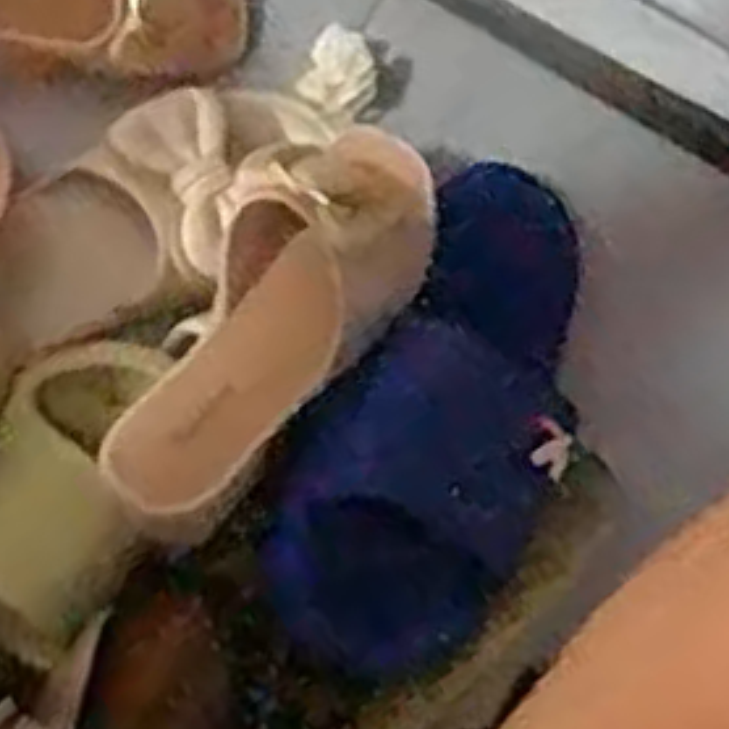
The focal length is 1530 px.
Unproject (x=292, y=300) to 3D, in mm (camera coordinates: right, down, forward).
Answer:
(-33, -30, 700)

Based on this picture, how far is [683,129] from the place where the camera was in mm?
779

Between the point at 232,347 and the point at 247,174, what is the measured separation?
80 mm

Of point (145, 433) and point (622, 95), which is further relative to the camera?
point (622, 95)

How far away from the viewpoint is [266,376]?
0.691 metres

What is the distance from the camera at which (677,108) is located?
2.538ft

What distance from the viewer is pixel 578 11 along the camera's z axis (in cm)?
77.0

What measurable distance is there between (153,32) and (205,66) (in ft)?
0.154

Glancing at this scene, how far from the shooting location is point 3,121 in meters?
0.784

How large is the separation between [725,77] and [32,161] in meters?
0.357

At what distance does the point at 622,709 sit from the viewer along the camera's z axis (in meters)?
0.307

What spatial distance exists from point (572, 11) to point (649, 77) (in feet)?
0.168

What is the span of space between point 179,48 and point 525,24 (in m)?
0.182

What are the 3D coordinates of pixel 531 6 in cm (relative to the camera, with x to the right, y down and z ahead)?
(8.6, -18.5, 77.5)

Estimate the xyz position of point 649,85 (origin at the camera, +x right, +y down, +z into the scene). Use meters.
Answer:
(0.146, -0.143, 0.773)

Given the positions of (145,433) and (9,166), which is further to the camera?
(9,166)

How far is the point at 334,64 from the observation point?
0.806 metres

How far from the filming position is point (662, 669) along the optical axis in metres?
0.302

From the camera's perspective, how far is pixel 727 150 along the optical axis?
770 mm

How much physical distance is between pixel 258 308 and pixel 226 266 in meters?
0.037
